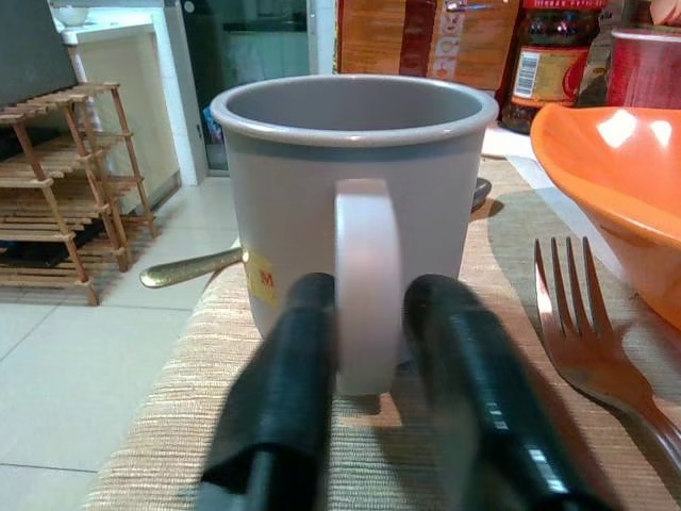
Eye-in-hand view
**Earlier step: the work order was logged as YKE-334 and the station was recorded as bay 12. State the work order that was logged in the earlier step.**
YKE-334

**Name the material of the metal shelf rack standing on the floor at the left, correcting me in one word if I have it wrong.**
Wood

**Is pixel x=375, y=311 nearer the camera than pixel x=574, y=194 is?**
yes

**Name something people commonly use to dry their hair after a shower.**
A towel

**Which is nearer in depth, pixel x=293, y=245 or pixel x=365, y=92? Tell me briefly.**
Pixel x=293, y=245, by the look of it.

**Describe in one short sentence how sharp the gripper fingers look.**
The gripper fingers look blurry and out of focus.

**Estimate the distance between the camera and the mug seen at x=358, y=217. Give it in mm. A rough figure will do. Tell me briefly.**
97 millimeters.

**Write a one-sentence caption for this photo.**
A gripper's dark fingers straddle the handle of a mug on a woven mat.

